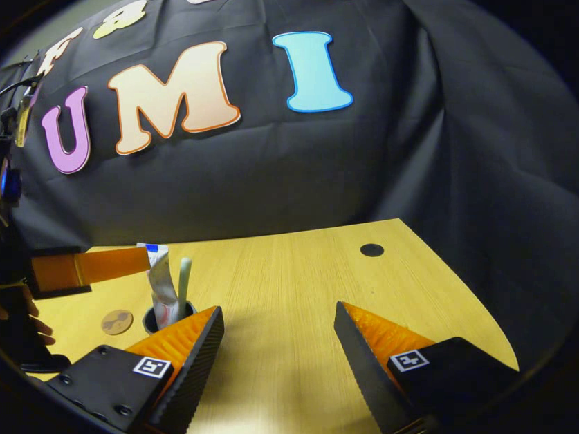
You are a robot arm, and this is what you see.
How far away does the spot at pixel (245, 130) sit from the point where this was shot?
Approx. 19.7in.
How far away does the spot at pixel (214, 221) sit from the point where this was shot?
Approx. 24.1in.
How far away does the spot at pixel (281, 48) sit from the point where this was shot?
Approx. 15.8in.
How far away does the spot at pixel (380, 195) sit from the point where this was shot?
Approx. 23.8in.
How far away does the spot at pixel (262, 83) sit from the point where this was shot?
Approx. 17.6in.
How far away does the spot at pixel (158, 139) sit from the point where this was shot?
Approx. 19.2in.
